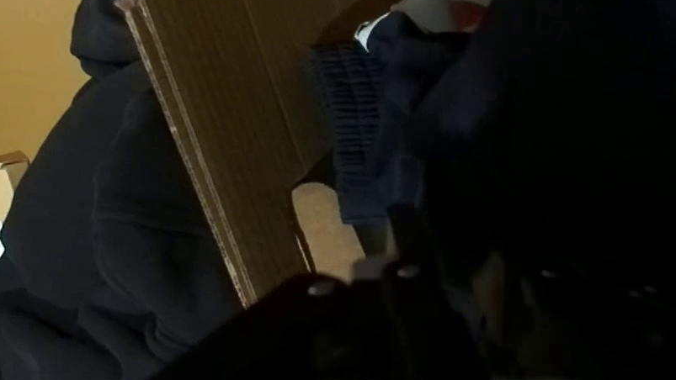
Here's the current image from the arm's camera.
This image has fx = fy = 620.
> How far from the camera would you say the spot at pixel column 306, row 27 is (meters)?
around 0.347 meters
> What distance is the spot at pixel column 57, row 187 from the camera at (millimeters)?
around 458 millimeters
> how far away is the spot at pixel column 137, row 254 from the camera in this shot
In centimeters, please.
around 34.4 centimeters
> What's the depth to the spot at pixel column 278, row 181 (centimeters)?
around 29.3 centimeters
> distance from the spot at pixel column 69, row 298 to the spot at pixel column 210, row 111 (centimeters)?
around 28.8 centimeters
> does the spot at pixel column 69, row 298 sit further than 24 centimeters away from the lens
yes
